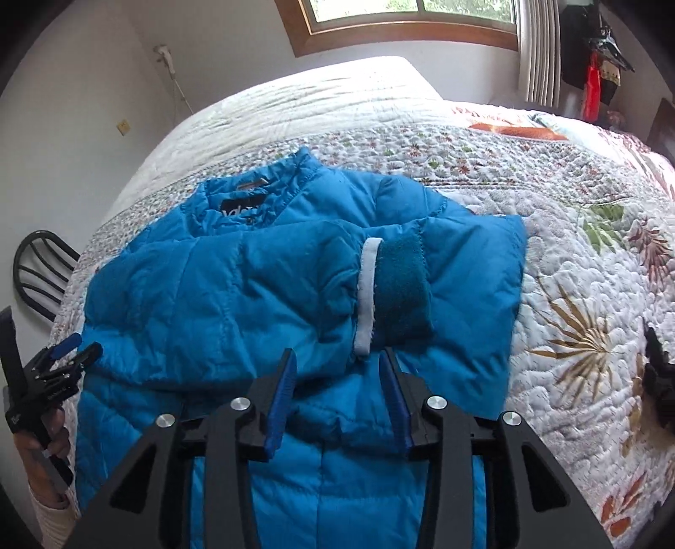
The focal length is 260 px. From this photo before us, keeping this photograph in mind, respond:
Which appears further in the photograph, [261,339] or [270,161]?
[270,161]

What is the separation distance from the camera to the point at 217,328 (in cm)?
15.8

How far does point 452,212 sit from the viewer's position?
0.185 metres

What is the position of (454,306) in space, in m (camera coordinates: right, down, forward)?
(0.063, 0.010, 0.129)

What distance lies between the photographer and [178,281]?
189mm

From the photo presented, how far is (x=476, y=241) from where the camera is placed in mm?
141

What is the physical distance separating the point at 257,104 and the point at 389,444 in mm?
777

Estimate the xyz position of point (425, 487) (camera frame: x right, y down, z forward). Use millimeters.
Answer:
(47, 108, 104)

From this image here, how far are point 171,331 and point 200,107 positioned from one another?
1.774 metres

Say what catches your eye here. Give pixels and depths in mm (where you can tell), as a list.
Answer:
- dark teal cuff [401,291]: 142 mm
- floral quilt [591,236]
- dark garment [657,388]

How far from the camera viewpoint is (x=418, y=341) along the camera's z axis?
132 millimetres

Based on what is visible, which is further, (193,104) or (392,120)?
(193,104)

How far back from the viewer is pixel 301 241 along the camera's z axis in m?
0.173

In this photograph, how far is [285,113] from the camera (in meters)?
0.454

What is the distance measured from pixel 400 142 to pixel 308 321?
0.257 metres

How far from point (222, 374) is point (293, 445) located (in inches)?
2.43

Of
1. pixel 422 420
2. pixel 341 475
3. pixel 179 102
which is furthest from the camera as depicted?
pixel 179 102

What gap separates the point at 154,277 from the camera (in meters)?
0.203
